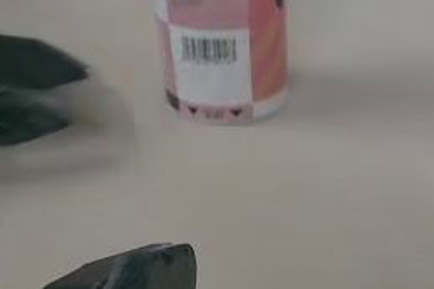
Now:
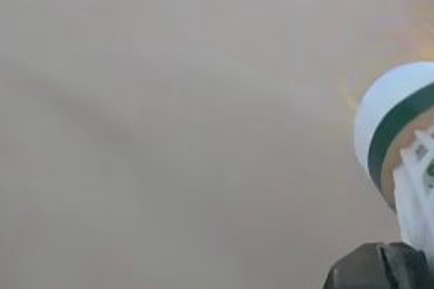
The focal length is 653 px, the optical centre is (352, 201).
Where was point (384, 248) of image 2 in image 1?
on the gripper
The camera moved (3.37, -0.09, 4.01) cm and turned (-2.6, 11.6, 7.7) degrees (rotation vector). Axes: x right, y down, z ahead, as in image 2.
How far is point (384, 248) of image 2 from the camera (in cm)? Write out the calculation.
Same point in image 1: it moves with the camera, so can't triangulate
Depth by eye ~ 8.2 cm
